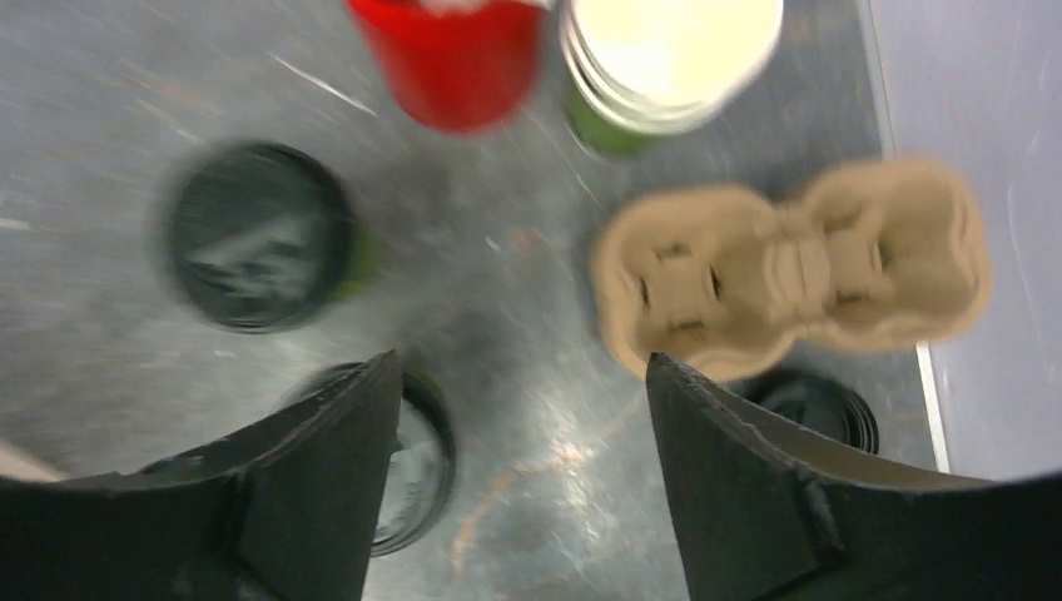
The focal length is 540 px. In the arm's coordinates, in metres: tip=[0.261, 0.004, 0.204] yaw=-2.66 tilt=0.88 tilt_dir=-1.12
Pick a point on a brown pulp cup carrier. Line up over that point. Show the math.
Brown pulp cup carrier: at (849, 268)
Spot straight below the gripper: (512, 324)
Error right in the picture ≈ 0.197 m
Error up in the picture ≈ 0.036 m
Picture right, in the arm's axes = (cos(yaw), sin(yaw)) = (cos(-2.66), sin(-2.66)) = (-0.886, -0.463)
Picture up, in the arm's axes = (-sin(yaw), cos(yaw)) = (0.463, -0.886)
Move = error right * picture right + error up * picture up = 0.197 * (-0.886, -0.463) + 0.036 * (0.463, -0.886) = (-0.158, -0.123) m
Target = tip + move = (0.261, 0.004) + (-0.158, -0.123) = (0.103, -0.119) m
Length of the move = sqrt((-0.158)^2 + (-0.123)^2) = 0.200 m
Lined up before moving (within 0.02 m)? 0.200 >= 0.02, so no
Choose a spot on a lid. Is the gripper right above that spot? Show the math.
Lid: at (259, 241)
Spot straight below the gripper: (512, 324)
Error right in the picture ≈ -0.112 m
Error up in the picture ≈ 0.043 m
Picture right, in the arm's axes = (cos(yaw), sin(yaw)) = (cos(-2.66), sin(-2.66)) = (-0.886, -0.463)
Picture up, in the arm's axes = (-sin(yaw), cos(yaw)) = (0.463, -0.886)
Move = error right * picture right + error up * picture up = -0.112 * (-0.886, -0.463) + 0.043 * (0.463, -0.886) = (0.119, 0.014) m
Target = tip + move = (0.261, 0.004) + (0.119, 0.014) = (0.380, 0.018) m
Length of the move = sqrt(0.119^2 + 0.014^2) = 0.120 m
Lined up (within 0.02 m)? 0.120 >= 0.02, so no
